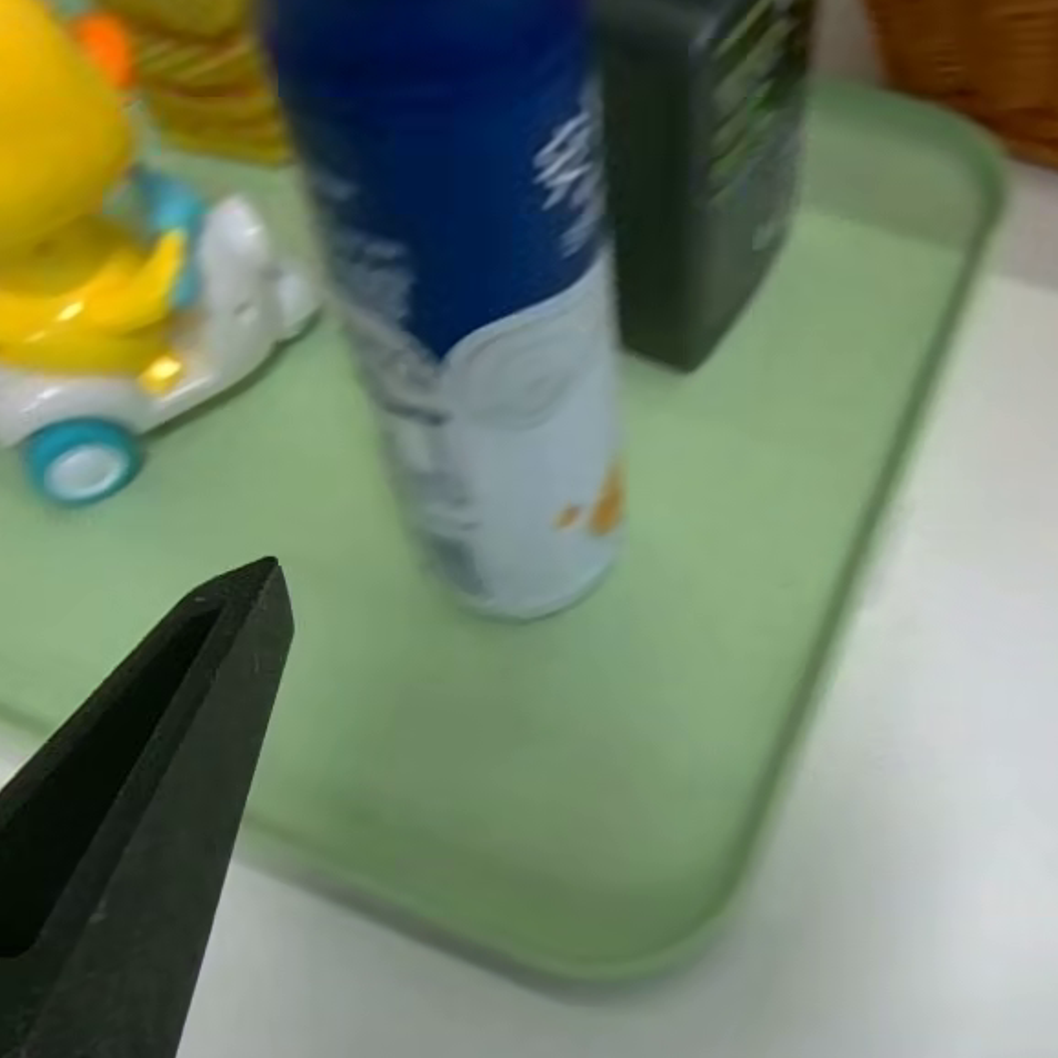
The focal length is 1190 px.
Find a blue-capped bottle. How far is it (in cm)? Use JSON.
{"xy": [438, 83], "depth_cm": 15.0}
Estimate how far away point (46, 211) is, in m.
0.232
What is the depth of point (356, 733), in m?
0.269
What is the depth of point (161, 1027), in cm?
8.6
